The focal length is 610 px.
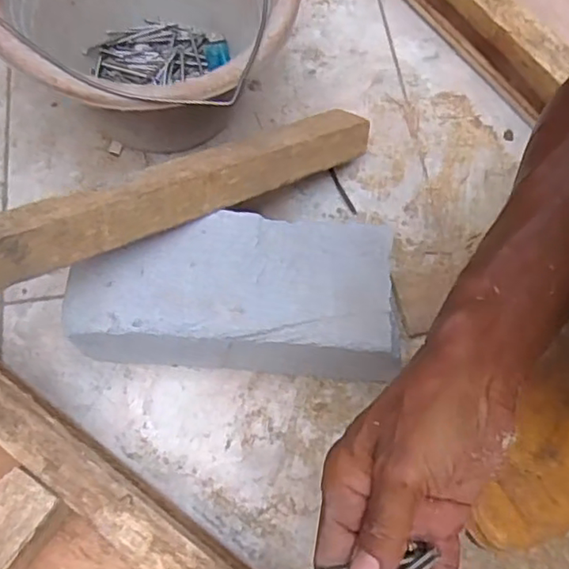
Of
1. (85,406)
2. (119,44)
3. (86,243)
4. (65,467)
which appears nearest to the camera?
(86,243)

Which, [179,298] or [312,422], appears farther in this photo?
[312,422]

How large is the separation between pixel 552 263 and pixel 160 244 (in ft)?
0.878

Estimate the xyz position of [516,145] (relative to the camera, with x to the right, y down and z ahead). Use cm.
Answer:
(23.2, -14.0, 60.4)

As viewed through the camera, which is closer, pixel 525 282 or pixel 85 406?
pixel 525 282

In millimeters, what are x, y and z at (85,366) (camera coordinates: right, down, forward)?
(-168, 68, 522)

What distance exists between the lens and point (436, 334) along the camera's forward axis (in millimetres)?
309

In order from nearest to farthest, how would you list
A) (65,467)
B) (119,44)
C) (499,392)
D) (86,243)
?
(499,392)
(86,243)
(65,467)
(119,44)

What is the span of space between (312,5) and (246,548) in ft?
1.774

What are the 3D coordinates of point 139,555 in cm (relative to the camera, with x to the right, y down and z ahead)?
(-9.5, 17.6, 41.6)

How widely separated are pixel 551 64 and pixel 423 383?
39.9 centimetres

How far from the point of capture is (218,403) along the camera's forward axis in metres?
0.517

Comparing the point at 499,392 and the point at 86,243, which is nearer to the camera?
the point at 499,392

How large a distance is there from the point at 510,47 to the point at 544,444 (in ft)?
1.181

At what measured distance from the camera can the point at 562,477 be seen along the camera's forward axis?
461 millimetres

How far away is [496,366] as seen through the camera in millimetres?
305

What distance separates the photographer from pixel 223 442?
0.506 meters

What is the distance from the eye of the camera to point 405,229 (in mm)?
576

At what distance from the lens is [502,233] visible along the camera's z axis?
0.332 m

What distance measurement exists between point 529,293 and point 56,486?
32.8cm

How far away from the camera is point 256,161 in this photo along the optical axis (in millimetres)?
470

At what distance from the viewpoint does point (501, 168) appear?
59.5 cm
